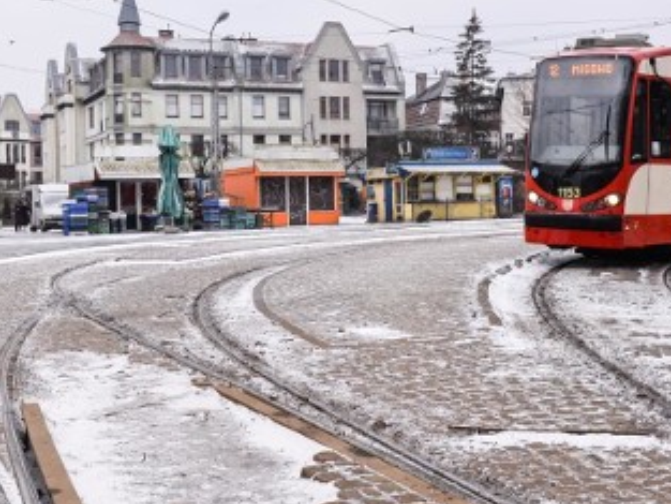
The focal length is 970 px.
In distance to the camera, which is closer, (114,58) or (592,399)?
(592,399)

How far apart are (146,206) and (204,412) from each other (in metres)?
42.3

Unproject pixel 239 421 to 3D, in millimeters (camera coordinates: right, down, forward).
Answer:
(-562, 985, 5680)

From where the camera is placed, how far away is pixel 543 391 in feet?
21.1

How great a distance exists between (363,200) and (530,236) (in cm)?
4812

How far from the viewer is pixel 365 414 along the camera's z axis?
230 inches

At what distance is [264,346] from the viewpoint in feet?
27.2

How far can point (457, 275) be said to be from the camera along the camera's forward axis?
13929mm

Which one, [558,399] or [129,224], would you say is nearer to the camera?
[558,399]

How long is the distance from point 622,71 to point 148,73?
55442mm

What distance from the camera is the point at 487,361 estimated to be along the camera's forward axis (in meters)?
7.46

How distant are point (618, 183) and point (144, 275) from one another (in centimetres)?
733

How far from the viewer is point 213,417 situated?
579 centimetres

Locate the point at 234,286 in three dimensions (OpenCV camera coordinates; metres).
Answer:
(-1.39, 0.47, 13.36)

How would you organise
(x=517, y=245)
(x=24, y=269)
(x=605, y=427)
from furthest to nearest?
(x=517, y=245) > (x=24, y=269) > (x=605, y=427)

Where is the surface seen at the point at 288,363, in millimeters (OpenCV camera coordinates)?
(-364, 857, 7500)

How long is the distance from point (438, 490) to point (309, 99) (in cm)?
6737

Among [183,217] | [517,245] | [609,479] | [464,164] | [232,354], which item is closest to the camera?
[609,479]

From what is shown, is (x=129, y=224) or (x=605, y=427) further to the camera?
(x=129, y=224)

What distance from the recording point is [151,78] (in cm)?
6596

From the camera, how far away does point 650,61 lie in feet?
46.1

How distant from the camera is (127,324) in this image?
968 cm

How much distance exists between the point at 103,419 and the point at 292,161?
3980cm
